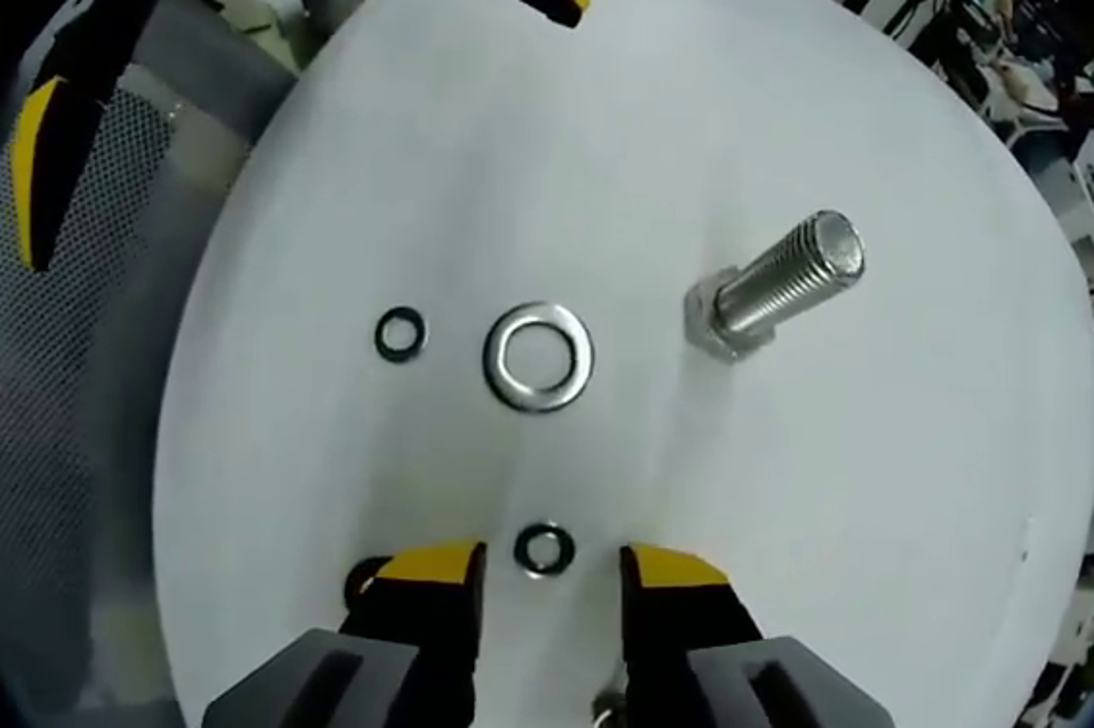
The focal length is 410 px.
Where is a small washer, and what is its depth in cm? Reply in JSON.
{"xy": [397, 355], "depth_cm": 12.9}
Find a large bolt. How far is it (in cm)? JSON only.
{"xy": [734, 310], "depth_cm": 11.1}
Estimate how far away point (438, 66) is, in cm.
15.1
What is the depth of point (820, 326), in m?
0.13
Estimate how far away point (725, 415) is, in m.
0.13
